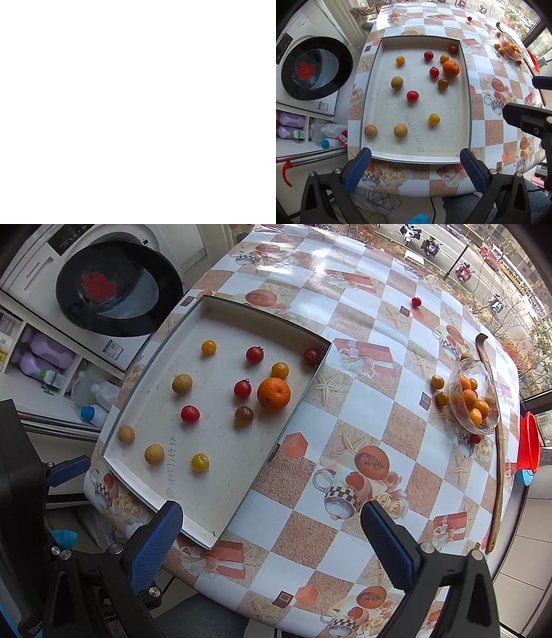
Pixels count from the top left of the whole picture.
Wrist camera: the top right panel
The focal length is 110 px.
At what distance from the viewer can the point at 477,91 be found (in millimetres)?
223

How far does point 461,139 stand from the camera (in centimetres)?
20.9

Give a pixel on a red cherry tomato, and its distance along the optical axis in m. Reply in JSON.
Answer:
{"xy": [434, 72], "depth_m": 0.210}

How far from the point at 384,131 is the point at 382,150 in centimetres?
4.3

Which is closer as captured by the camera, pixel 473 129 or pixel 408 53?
pixel 473 129

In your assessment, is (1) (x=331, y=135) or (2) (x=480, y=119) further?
(1) (x=331, y=135)

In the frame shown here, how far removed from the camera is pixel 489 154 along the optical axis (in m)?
0.20

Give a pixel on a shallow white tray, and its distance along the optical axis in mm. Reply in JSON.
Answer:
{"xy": [379, 151], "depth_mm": 213}

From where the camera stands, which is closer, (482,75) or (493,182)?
(493,182)

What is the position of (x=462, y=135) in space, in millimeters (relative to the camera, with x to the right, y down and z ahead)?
(101, 37, 209)

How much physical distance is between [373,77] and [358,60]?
99.0 cm

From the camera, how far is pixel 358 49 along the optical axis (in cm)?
91.8

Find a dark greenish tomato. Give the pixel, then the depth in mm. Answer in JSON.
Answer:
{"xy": [443, 84], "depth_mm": 207}

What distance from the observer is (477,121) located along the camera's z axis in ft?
0.70

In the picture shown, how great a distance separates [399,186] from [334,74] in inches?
27.86

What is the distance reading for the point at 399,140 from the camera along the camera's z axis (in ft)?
0.70

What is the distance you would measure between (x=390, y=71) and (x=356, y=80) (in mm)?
98

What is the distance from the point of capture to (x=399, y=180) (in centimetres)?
20.0

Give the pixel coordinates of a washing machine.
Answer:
(310,69)

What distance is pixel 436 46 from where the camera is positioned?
0.783ft

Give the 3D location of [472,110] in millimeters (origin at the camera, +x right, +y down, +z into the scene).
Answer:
(132, -17, 219)

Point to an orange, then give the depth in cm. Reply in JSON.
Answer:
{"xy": [450, 68], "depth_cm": 20.0}
